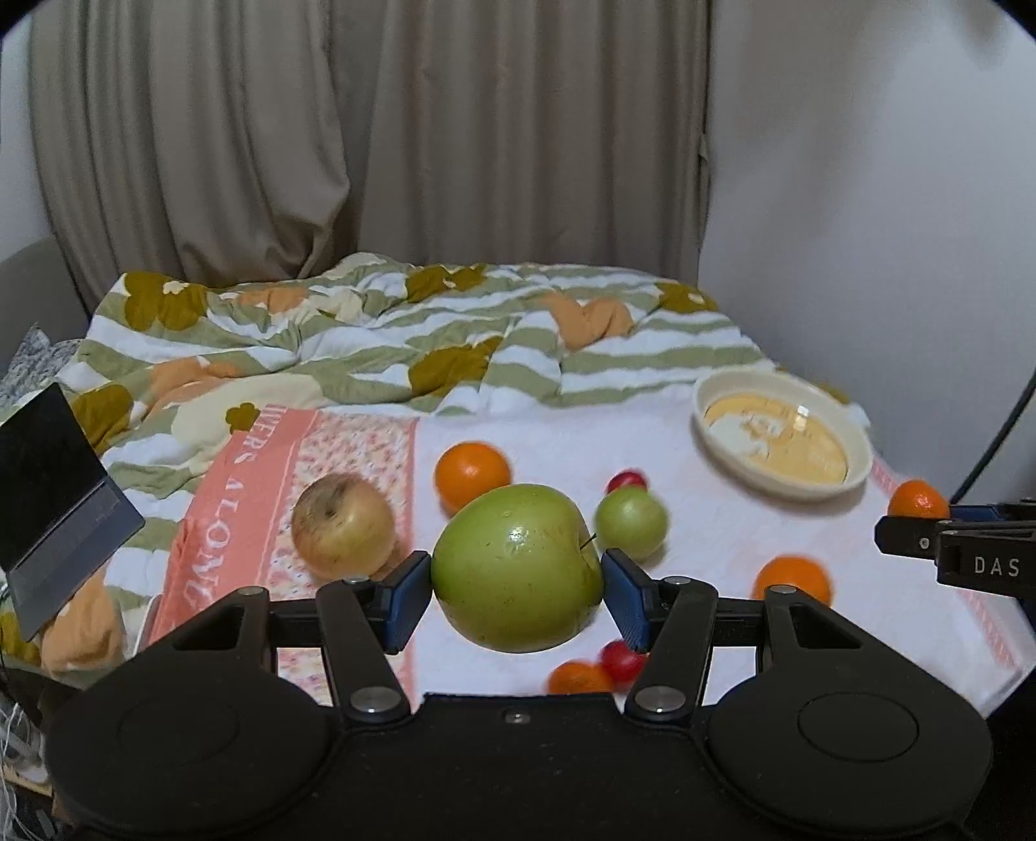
10 cm of clearance, enough for the large green apple at (516, 567)? True or false? True.
How far away does the orange at (469, 468) sit from the point where this was shot? Roughly is fine. Tell me briefly. About 34 cm from the camera.
Which of the large green apple at (516, 567) and the large yellowish apple at (343, 524) is at the front, depth-wise? Tell me briefly. The large green apple is closer to the camera.
